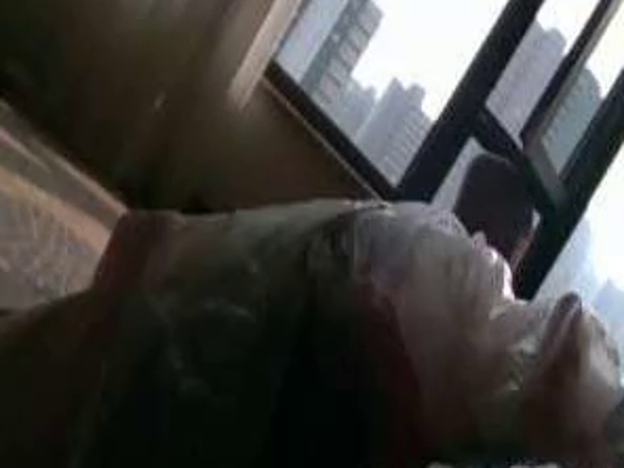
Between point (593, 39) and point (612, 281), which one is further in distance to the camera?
point (612, 281)

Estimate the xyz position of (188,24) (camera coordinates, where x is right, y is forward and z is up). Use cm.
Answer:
(-37.5, 228.3, 50.1)

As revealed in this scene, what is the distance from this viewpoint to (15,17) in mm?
2226

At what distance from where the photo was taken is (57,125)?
2258mm

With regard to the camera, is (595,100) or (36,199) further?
(595,100)

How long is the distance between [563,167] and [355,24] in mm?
1026

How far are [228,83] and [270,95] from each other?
0.19 m

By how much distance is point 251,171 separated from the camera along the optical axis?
8.249 ft

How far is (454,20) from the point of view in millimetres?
2672

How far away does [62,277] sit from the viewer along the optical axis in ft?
4.93

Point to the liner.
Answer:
(462, 336)

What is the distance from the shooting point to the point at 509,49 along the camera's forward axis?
270.9cm

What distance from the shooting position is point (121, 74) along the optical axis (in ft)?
7.46

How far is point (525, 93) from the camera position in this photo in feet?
9.12

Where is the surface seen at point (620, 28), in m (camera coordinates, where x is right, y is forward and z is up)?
(1.315, 2.724, 0.663)

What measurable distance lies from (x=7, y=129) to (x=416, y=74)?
1427 millimetres

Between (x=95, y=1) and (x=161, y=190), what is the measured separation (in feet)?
1.54
